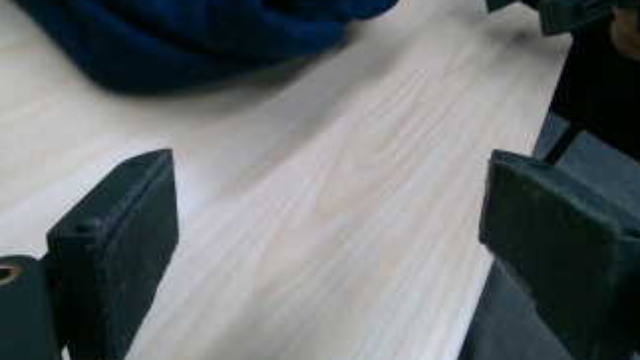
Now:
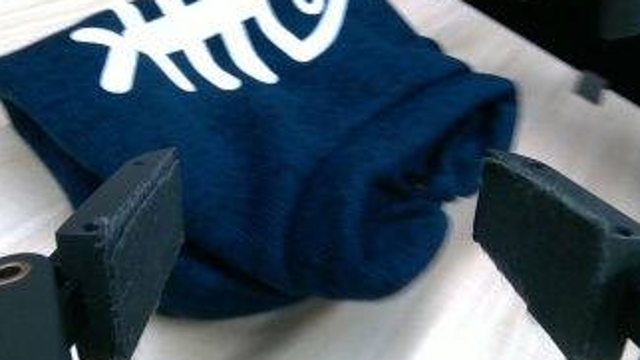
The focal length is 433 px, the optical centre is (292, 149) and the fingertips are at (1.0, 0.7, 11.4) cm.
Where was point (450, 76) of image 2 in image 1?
out of view
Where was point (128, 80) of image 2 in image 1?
out of view
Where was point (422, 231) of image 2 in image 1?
[319, 32]
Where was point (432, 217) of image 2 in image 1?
[328, 25]
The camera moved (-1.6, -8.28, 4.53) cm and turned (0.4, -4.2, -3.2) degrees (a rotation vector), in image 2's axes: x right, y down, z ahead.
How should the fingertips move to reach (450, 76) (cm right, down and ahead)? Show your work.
In image 1: out of view, so can't triangulate
Depth ≈ 20.9 cm
Right of the camera = (x - centre x) * depth / focal length = (450 - 292) * 20.9 / 433 = 7.6 cm
Down from the camera = (y - centre y) * depth / focal length = (76 - 149) * 20.9 / 433 = -3.5 cm
Offset = (right, down, depth) - fingertips = (7.6, -3.5, 20.9) - (1.0, 0.7, 11.4) = (6.6, -4.2, 9.5) cm
Between the fingers? no
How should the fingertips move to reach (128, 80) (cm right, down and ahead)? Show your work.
In image 1: out of view, so can't triangulate
Depth ≈ 15.7 cm
Right of the camera = (x - centre x) * depth / focal length = (128 - 292) * 15.7 / 433 = -5.9 cm
Down from the camera = (y - centre y) * depth / focal length = (80 - 149) * 15.7 / 433 = -2.5 cm
Offset = (right, down, depth) - fingertips = (-5.9, -2.5, 15.7) - (1.0, 0.7, 11.4) = (-6.9, -3.2, 4.3) cm
Between the fingers? no
